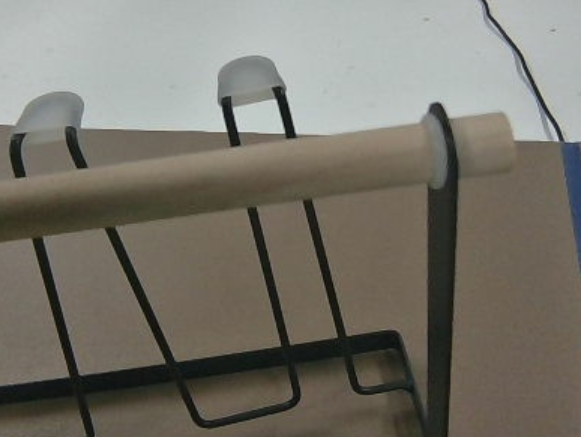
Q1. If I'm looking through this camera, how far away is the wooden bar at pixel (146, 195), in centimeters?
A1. 15.2 cm.

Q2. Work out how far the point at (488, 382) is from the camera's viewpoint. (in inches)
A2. 12.0 in.

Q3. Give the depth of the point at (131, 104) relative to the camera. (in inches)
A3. 25.9 in.

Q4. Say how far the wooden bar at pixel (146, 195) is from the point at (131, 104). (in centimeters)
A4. 52.9 cm.

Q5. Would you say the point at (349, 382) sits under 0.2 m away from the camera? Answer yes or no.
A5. No.

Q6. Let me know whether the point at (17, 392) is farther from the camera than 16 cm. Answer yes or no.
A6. Yes.

